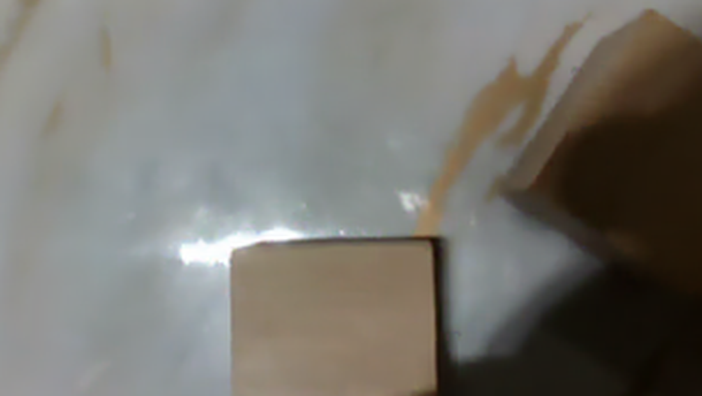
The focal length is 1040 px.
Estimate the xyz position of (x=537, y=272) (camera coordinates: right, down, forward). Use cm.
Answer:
(5.2, 2.1, 29.7)

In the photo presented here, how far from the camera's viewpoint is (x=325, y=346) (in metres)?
0.251

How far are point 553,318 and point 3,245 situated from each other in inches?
6.31

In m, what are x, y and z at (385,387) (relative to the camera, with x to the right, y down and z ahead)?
(0.008, 0.046, 0.250)

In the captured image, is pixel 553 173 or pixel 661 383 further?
pixel 661 383

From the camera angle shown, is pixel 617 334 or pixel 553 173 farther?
pixel 617 334

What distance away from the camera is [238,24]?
30.1cm

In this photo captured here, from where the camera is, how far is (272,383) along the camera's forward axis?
0.251 m

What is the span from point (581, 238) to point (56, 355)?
0.498 feet

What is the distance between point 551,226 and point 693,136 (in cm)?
5.4

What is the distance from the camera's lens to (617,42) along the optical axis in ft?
0.853

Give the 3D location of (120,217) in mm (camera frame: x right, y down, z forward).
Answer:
(-67, 6, 300)

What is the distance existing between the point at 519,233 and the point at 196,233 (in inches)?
3.62

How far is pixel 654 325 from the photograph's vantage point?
0.295 m

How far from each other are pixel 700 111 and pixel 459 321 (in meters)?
0.088

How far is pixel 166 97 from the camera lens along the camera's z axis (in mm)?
301

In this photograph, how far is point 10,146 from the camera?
301mm

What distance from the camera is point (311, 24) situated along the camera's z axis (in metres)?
0.301

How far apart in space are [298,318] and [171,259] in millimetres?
63

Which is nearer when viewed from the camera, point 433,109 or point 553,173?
point 553,173

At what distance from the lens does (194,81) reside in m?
0.301
